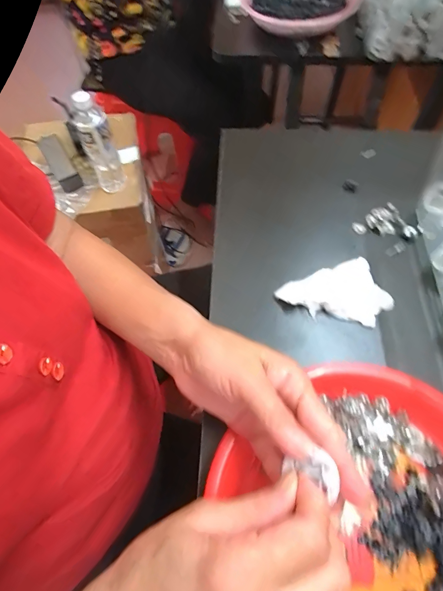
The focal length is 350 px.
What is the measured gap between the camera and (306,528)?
168 mm

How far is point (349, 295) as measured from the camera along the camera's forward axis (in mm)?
352

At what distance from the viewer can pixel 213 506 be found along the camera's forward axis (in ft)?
0.64

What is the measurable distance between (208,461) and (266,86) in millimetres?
599

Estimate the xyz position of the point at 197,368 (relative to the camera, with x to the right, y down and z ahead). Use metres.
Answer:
(-0.017, 0.050, 0.239)

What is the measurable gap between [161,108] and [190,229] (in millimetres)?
477

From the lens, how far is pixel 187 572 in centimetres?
15.9

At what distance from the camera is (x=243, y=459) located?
264mm

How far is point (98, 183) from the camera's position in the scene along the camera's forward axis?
812 mm

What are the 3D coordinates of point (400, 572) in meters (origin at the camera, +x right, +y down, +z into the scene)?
(0.127, 0.196, 0.245)

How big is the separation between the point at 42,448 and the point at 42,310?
99 mm

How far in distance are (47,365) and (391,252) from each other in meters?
0.36

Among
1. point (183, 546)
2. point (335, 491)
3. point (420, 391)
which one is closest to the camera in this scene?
point (183, 546)

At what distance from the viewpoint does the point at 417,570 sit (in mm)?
244

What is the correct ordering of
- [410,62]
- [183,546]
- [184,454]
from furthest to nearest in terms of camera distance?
[410,62]
[184,454]
[183,546]

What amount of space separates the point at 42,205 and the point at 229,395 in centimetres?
22.8

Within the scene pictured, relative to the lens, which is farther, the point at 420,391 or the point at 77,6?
the point at 77,6

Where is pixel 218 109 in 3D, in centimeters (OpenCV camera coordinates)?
(-0.7, -37.0, 70.8)

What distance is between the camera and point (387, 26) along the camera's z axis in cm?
53.0

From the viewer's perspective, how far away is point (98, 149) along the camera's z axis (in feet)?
2.37

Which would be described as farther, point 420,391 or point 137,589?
point 420,391

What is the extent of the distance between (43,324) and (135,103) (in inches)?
33.47

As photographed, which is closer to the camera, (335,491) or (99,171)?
(335,491)
